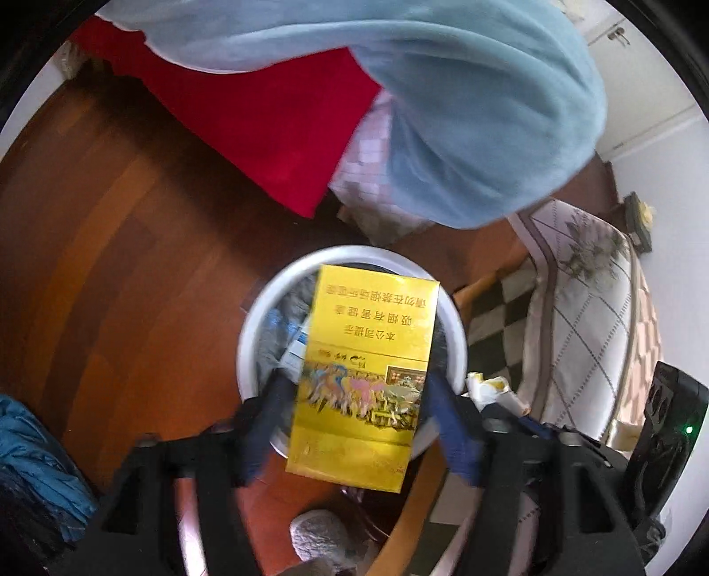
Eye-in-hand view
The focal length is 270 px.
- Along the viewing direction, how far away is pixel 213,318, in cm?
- 48.3cm.
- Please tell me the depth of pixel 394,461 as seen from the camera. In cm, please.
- 10.0cm.
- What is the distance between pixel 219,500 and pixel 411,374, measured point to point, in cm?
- 8.8cm.
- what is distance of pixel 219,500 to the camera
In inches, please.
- 1.8in.
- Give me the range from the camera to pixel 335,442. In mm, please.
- 108mm.
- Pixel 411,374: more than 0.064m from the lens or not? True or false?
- True.
